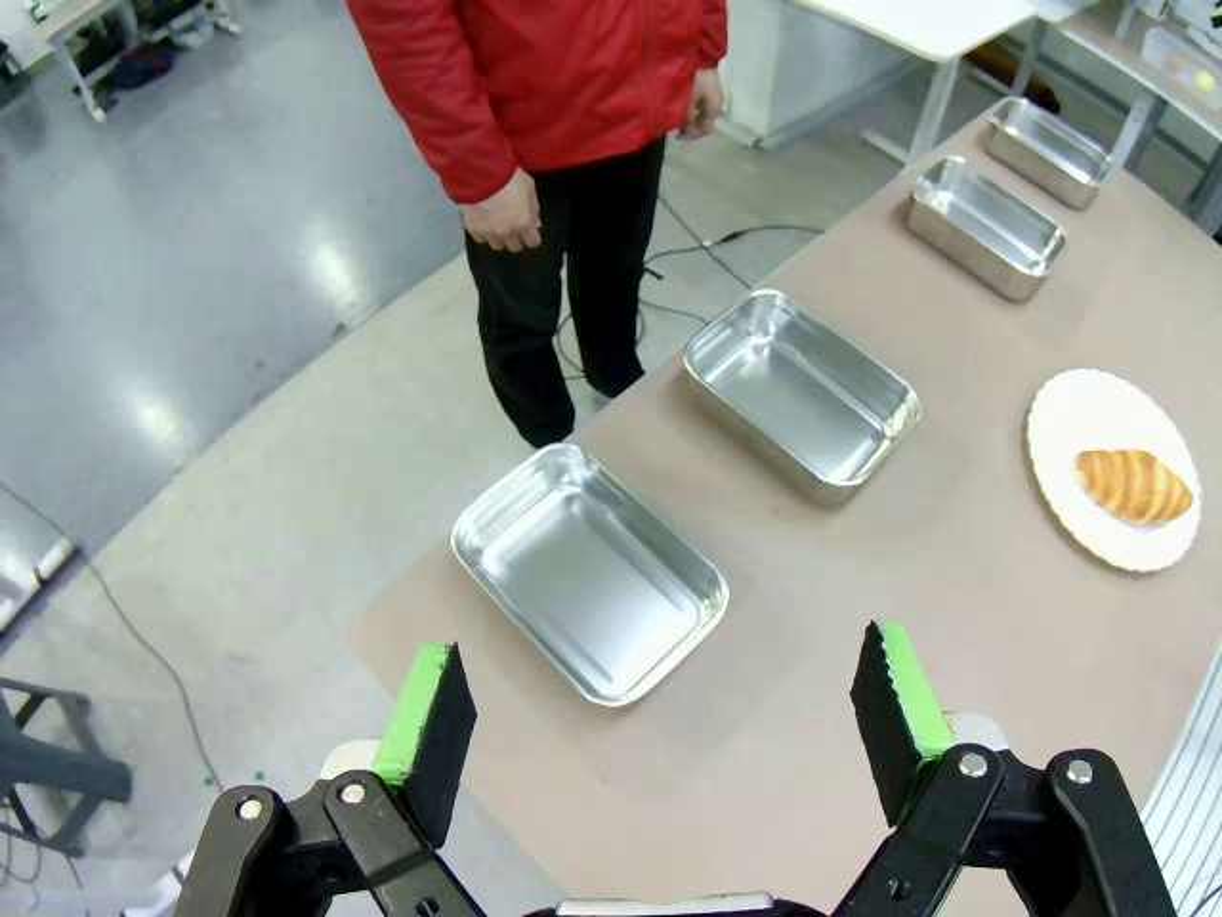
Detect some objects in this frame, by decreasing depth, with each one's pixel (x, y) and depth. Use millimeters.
- white table: [1104, 31]; 1118 mm
- rectangular metal tray: [1032, 140]; 810 mm
- rectangular metal tray: [1007, 243]; 704 mm
- rectangular metal tray: [825, 413]; 595 mm
- white plate: [1077, 409]; 584 mm
- rectangular metal tray: [608, 591]; 525 mm
- croissant: [1135, 486]; 508 mm
- white table: [745, 767]; 457 mm

